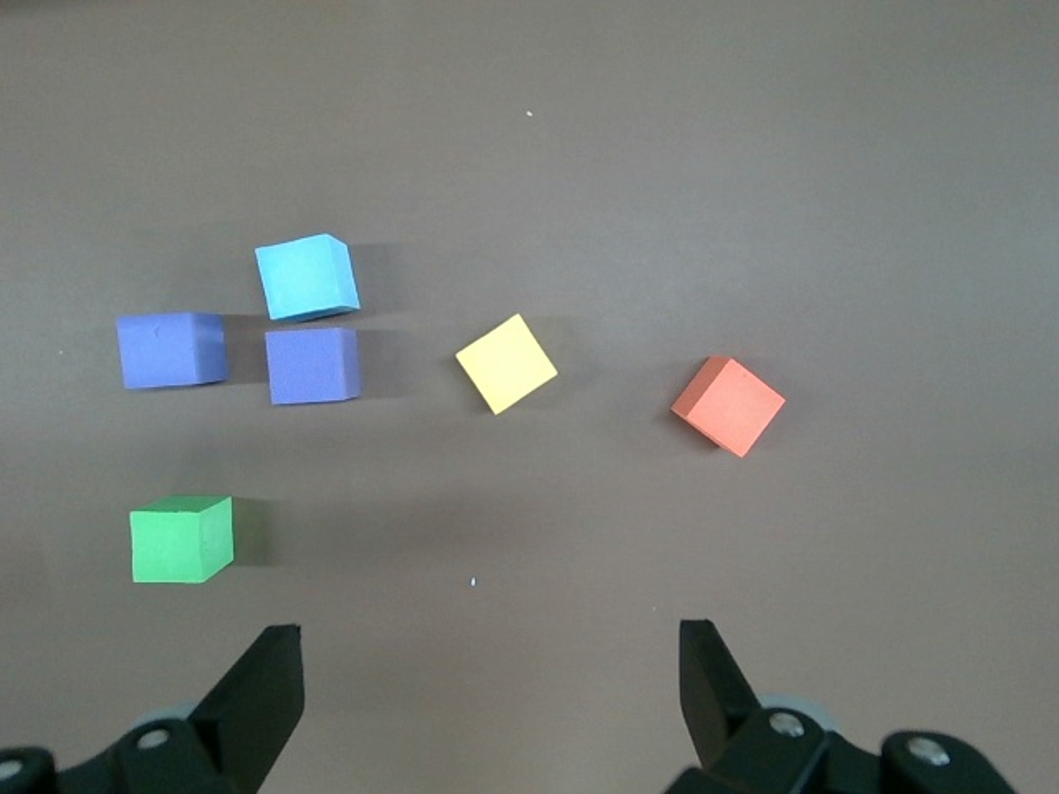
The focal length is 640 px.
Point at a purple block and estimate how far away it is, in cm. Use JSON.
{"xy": [315, 363], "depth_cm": 52.5}
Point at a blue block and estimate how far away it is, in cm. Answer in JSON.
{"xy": [306, 273], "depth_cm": 52.0}
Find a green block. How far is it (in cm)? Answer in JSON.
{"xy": [182, 533], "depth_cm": 53.4}
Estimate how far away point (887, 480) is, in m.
0.596
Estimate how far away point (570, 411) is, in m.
0.589
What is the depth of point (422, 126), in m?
0.566
